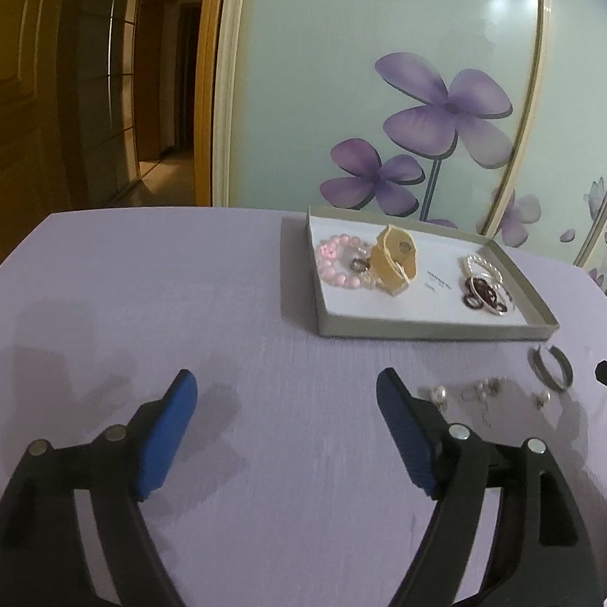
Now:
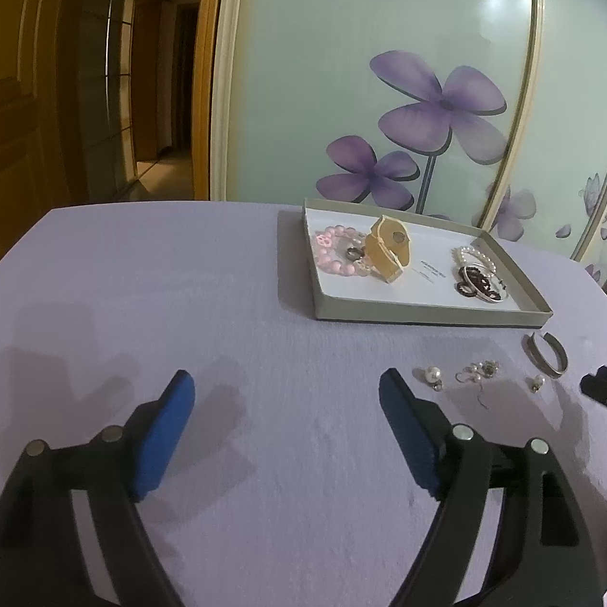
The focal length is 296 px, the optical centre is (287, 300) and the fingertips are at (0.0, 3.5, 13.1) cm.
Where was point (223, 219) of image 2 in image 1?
[225, 226]
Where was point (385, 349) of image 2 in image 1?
[388, 363]
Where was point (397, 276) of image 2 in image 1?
[403, 289]
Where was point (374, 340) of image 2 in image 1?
[378, 355]
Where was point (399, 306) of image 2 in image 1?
[405, 322]
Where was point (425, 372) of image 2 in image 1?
[431, 392]
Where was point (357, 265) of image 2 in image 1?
[362, 278]
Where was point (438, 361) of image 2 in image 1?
[444, 378]
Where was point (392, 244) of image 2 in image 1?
[398, 255]
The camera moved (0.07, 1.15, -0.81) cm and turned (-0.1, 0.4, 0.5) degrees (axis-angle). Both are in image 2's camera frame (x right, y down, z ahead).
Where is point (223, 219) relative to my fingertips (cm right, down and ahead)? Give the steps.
Match in image 1: (225, 226)
Lens distortion: small
Corrected for the turn = (225, 226) rotated by (0.1, -0.4, -0.5) degrees = (222, 226)
Parallax in y = 226 - 219 = 7 px, too small to triangulate
Depth by eye: about 34.8 cm
Right of the camera: about -7.9 cm
Down from the camera: about -9.9 cm
From the fingertips = (right, down, depth) - fingertips = (-7.9, -9.9, 34.8) - (0.0, 3.5, 13.1) = (-7.9, -13.4, 21.7) cm
Between the fingers? no
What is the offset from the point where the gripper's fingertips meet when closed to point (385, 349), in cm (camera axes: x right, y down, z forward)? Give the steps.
Match in image 1: (388, 363)
Lens distortion: too large to triangulate
Depth by eye: about 22.2 cm
Right of the camera: about 7.7 cm
Down from the camera: about 3.8 cm
From the fingertips = (right, down, depth) - fingertips = (7.7, 3.8, 22.2) - (0.0, 3.5, 13.1) = (7.7, 0.3, 9.1) cm
Between the fingers? no
